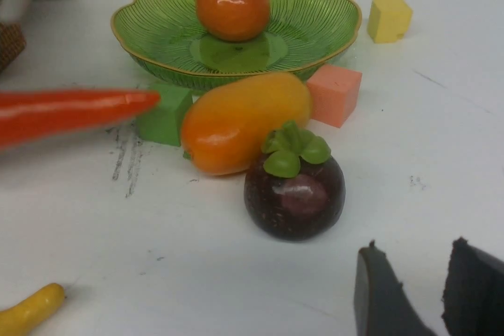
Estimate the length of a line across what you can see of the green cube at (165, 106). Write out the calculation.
True size ≈ 4.8 cm
Edges: (155, 142), (172, 85)
Size in the image = √((172 - 155)² + (142 - 85)²) = 59 px
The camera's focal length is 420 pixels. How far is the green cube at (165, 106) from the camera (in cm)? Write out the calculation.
Depth = focal length · true size / size in the image = 420 · 4.8 / 59 = 34.2 cm
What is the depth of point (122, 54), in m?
0.460
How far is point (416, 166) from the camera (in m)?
0.322
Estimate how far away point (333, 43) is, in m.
0.430
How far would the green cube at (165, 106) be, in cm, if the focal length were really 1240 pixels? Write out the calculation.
Depth = focal length · true size / size in the image = 1240 · 4.8 / 59 = 100.9 cm
